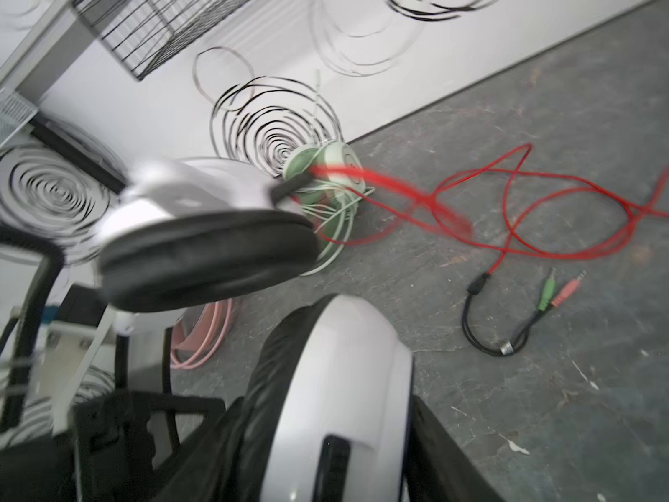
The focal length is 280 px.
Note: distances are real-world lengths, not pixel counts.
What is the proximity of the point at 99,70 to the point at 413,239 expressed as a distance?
0.681 metres

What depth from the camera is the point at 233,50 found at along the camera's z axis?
52.2cm

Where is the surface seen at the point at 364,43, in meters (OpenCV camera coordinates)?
(0.053, -0.354, 0.511)

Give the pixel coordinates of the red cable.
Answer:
[543,208]

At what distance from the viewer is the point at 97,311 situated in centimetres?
19.9

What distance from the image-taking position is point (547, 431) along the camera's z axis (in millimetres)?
255

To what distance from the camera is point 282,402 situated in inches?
3.10

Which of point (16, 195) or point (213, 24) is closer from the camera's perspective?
point (213, 24)

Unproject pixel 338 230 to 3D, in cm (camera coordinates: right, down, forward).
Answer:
(0.5, -2.9, 42.9)

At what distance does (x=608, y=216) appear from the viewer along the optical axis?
31.7 centimetres

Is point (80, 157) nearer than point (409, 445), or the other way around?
point (409, 445)

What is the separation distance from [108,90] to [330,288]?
61.7cm

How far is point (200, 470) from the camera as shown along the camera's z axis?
0.062m

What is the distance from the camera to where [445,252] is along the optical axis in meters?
0.384

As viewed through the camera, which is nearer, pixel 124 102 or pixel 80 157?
pixel 124 102

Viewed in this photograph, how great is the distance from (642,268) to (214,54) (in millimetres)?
689

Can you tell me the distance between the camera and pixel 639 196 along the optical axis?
0.313 metres

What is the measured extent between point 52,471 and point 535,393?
1.192 ft
